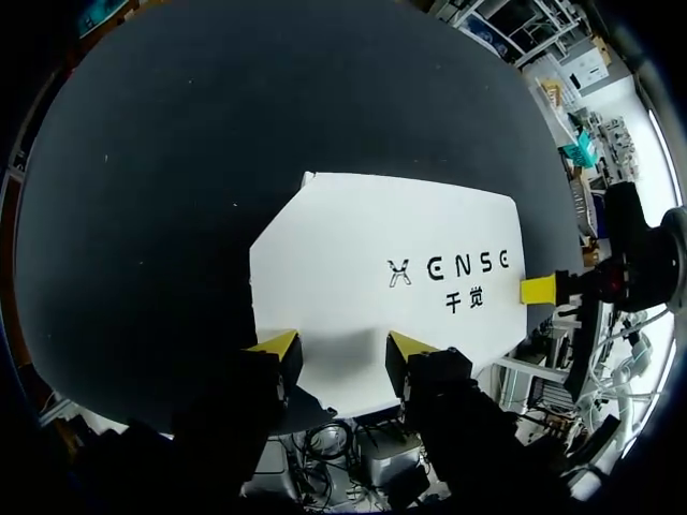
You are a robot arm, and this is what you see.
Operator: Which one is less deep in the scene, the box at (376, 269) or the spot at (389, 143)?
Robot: the box at (376, 269)
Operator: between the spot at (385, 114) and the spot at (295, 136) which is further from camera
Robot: the spot at (385, 114)
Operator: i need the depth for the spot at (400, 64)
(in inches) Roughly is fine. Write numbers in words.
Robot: eight inches
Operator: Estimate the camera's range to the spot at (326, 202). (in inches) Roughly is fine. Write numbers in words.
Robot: five inches
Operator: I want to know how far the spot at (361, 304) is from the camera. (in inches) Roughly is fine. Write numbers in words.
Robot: five inches
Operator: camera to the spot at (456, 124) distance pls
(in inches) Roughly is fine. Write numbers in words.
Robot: nine inches
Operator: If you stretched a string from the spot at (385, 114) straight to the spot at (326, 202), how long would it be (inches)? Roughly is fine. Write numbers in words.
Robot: five inches
